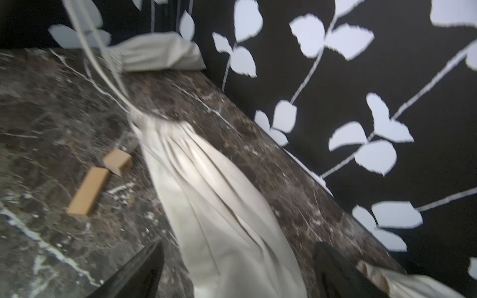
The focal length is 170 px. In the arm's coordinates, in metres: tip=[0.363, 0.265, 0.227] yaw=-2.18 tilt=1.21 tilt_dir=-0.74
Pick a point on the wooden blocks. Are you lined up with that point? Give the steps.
Wooden blocks: pixel (88, 191)
Where the gripper would land if lowered vertically: (189, 287)
Offset right in the image ≈ -0.179 m
Offset up in the image ≈ 0.105 m
Image right, in the arm's axes = (cos(yaw), sin(yaw)) = (cos(-2.18), sin(-2.18)) = (-0.572, -0.820)
Image up, in the arm's axes = (-sin(yaw), cos(yaw)) = (0.820, -0.572)
Move = offset right × image right + offset up × image up = -0.179 × (-0.572, -0.820) + 0.105 × (0.820, -0.572) = (0.188, 0.087) m
New position = tip + move = (0.363, 0.265) + (0.188, 0.087) = (0.551, 0.352) m
Distance to move = √(0.188² + 0.087²) = 0.207 m
Lined up (within 0.02 m)? 0.207 ≥ 0.02, so no
